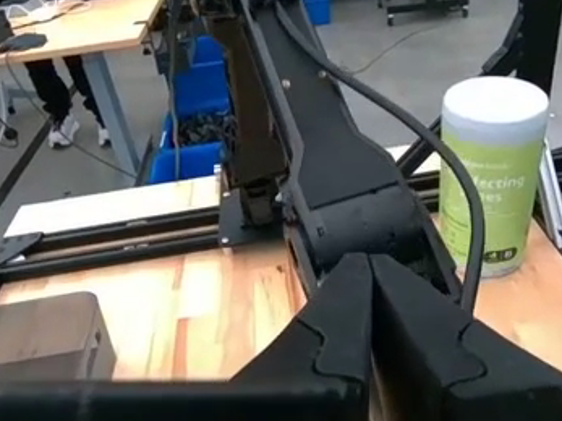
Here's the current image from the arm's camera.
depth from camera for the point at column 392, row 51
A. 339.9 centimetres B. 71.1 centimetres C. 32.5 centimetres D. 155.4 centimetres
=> A
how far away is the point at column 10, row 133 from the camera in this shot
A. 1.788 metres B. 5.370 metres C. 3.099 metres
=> C
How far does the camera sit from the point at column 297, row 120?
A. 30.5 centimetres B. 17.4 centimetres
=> A
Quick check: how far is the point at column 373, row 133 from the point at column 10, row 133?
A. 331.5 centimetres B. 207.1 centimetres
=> B
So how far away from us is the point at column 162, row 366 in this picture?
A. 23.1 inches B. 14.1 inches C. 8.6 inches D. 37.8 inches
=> A
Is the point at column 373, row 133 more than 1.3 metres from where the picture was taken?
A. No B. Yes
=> B
